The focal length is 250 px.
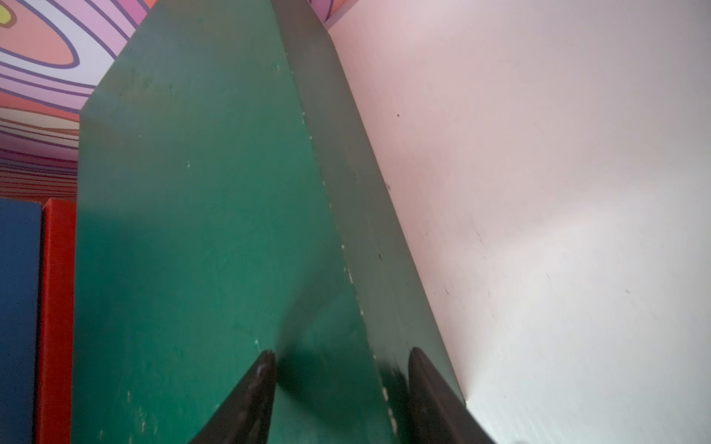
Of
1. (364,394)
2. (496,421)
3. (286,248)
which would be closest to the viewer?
(364,394)

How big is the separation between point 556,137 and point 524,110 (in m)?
0.027

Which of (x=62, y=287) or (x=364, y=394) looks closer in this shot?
(x=364, y=394)

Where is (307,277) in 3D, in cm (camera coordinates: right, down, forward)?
(-1.5, 2.0, 9.7)

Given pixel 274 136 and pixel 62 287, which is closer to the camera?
pixel 274 136

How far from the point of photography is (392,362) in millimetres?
88

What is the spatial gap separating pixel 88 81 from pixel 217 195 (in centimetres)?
28.9

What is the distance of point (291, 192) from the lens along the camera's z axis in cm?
10.7

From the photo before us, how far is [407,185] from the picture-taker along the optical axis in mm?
208

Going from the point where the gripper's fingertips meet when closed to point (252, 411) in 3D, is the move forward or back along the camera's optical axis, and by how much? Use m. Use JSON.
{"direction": "back", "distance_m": 0.024}

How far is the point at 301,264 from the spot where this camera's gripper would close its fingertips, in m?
0.039

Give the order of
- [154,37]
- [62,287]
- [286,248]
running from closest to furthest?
[286,248] < [154,37] < [62,287]

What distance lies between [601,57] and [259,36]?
21.4 cm

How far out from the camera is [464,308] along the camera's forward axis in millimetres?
176

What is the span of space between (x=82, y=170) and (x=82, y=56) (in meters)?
0.118

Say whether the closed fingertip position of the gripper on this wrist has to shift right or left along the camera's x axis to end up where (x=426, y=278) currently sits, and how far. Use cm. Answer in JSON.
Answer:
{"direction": "right", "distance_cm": 6.2}

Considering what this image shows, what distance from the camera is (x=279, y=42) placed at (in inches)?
4.87

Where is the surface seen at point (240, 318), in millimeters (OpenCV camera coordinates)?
(-47, 40, 111)

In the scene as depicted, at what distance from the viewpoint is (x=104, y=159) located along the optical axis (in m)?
0.209

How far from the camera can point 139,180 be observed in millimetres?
174

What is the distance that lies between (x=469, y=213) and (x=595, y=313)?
3.43 inches

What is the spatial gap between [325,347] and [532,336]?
14.5 cm

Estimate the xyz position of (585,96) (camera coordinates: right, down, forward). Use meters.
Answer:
(0.157, -0.076, 0.162)

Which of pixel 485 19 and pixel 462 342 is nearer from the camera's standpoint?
pixel 462 342

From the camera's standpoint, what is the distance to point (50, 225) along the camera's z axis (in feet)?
0.845

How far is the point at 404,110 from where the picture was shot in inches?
8.62

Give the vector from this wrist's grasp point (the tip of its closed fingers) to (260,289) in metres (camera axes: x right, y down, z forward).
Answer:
(-0.037, -0.023, 0.012)
